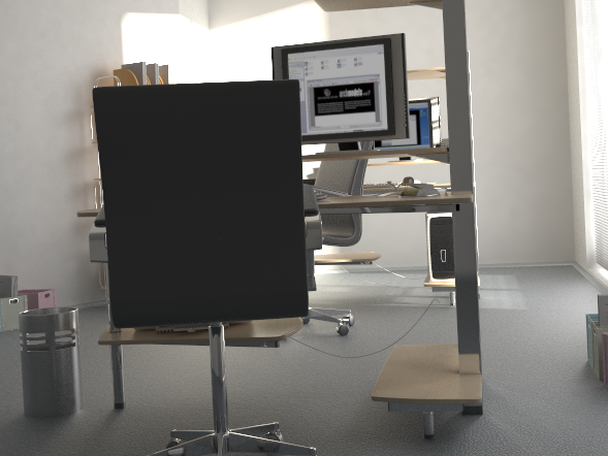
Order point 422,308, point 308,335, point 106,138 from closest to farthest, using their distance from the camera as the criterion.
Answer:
1. point 106,138
2. point 308,335
3. point 422,308

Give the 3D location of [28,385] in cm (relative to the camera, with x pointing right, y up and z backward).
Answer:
(-99, -56, -335)

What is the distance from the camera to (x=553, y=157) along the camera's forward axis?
24.4ft

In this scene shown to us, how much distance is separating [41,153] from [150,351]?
2145 mm

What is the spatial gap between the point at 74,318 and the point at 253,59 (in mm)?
4805

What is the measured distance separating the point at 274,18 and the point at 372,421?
537 centimetres

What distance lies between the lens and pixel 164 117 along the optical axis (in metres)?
2.18

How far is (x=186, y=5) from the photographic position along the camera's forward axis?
7.29 m

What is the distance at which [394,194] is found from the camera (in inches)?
124

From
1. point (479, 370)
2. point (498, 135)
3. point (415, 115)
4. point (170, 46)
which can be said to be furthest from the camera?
point (498, 135)

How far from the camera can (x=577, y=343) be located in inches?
163

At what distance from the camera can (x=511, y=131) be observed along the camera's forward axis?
294 inches

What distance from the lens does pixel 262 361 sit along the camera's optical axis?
413 centimetres

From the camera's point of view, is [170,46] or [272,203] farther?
[170,46]

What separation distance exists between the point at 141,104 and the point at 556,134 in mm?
5812

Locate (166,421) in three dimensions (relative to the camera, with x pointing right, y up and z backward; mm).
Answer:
(-468, -661, -3181)

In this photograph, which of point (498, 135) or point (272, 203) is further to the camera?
point (498, 135)

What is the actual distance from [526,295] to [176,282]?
3918 mm

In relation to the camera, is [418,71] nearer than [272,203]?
No

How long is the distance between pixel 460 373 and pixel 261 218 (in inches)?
43.4

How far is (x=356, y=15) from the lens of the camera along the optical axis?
7656 mm

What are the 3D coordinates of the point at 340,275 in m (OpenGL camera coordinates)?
(0.30, -0.39, -7.55)

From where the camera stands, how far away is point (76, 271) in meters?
6.34
